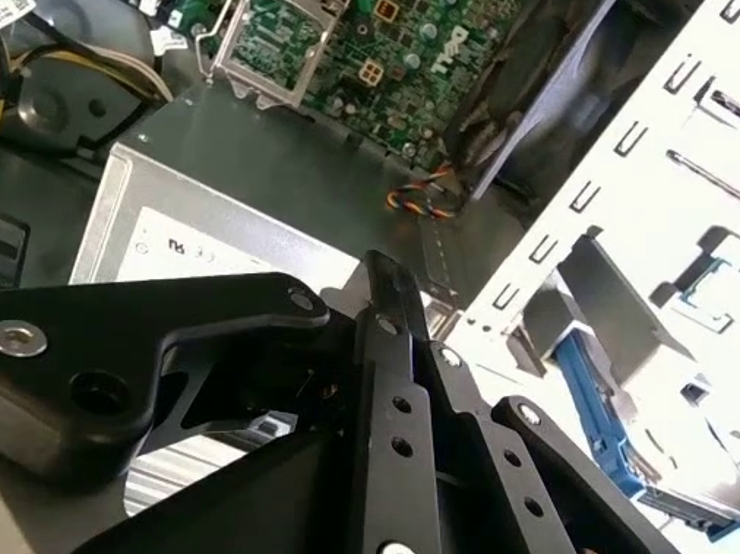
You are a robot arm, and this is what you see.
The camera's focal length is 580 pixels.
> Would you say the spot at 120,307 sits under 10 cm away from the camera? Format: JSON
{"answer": true}
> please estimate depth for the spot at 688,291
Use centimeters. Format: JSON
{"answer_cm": 39.1}
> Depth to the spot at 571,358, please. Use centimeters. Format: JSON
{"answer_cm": 36.3}
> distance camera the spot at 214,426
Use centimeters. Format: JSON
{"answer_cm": 10.0}
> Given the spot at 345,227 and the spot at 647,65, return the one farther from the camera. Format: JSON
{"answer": "spot at 345,227"}
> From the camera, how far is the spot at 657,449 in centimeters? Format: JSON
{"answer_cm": 31.1}
